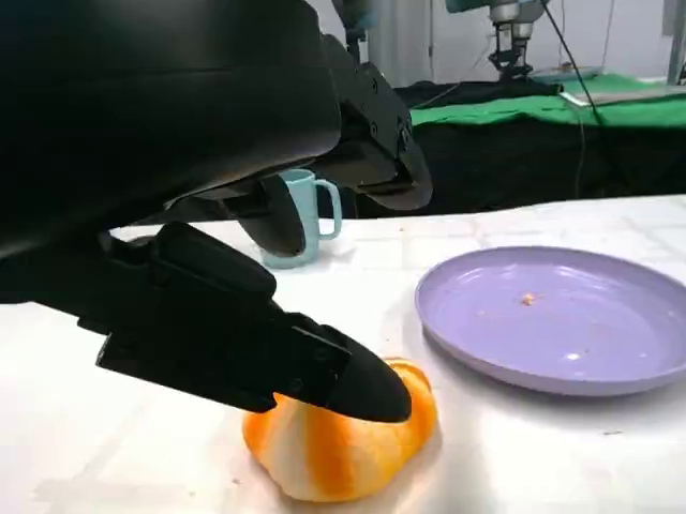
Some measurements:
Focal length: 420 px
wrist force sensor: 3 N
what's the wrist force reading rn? The wrist force sensor reads 3 N.
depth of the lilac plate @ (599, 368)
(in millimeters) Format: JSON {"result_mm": 269}
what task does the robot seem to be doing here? It looks like it's picking up or putting down the bread roll near the plate.
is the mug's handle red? No, it's light blue.
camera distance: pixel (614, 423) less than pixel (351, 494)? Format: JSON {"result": false}
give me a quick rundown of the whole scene A black gripper is over a white table, with an orange and cream bread roll or croissant-like item just below it. A purple plate with a small crumb on it sits to the right, and a light blue mug is behind the gripper. In the background there's a green and black covered surface with some robot hardware above it.
